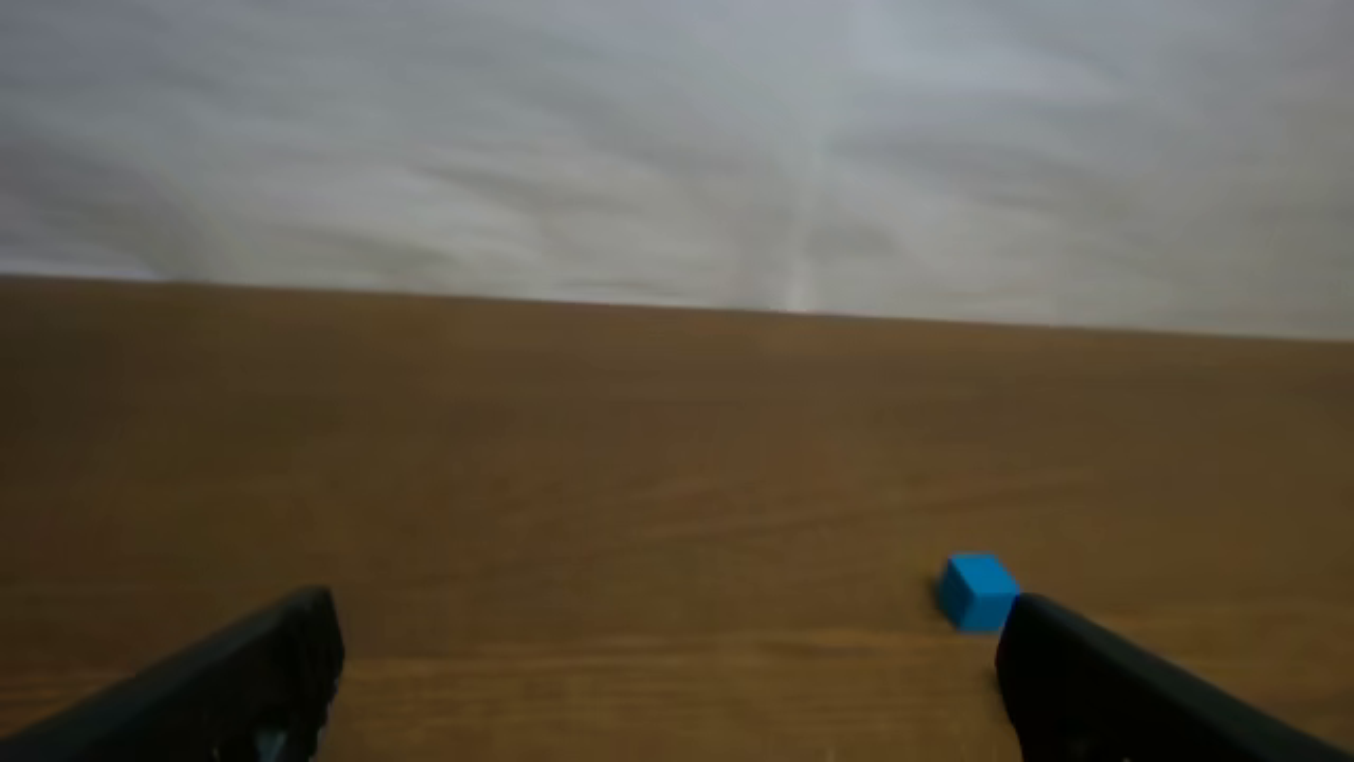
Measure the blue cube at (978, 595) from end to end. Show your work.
Physical size ≈ 3.9 cm
Edges: (978, 553), (978, 631)
Apparent size = 631 − 553 = 78 px
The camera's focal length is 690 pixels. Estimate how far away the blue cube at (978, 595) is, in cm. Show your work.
Distance = focal length × physical size / apparent size = 690 × 3.9 / 78 = 34.5 cm
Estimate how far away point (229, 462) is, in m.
0.39
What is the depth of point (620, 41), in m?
0.54
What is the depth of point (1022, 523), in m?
0.43
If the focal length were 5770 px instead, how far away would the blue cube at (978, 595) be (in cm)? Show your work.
Distance = focal length × physical size / apparent size = 5770 × 3.9 / 78 = 288.5 cm
